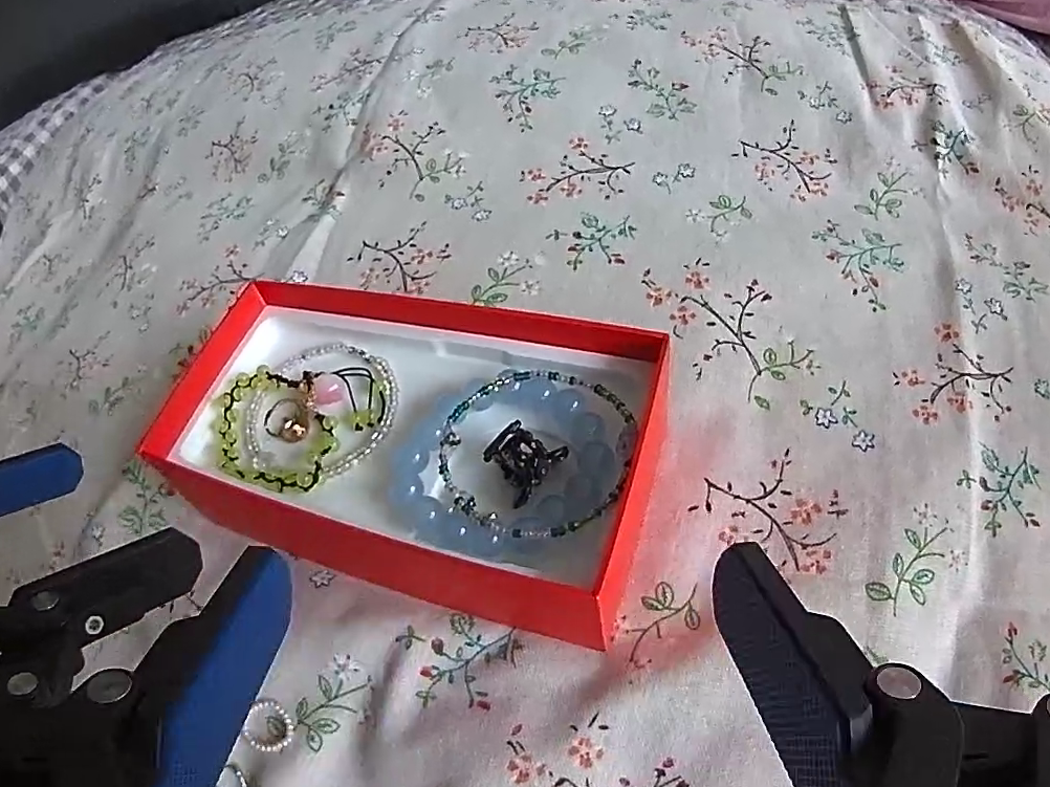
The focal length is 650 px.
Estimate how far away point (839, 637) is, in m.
0.081
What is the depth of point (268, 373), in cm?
24.7
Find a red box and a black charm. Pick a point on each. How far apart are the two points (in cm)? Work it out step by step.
Red box: at (550, 607), depth ≈ 17.9 cm
Black charm: at (515, 451), depth ≈ 20.2 cm
Offset in the image plane ≈ 4.5 cm
Depth offset = 20.2 - 17.9 = 2.3 cm
Distance = sqrt(offset in the image plane^2 + depth offset^2) = sqrt(4.5^2 + 2.3^2) = 5.1 cm
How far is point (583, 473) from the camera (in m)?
0.198
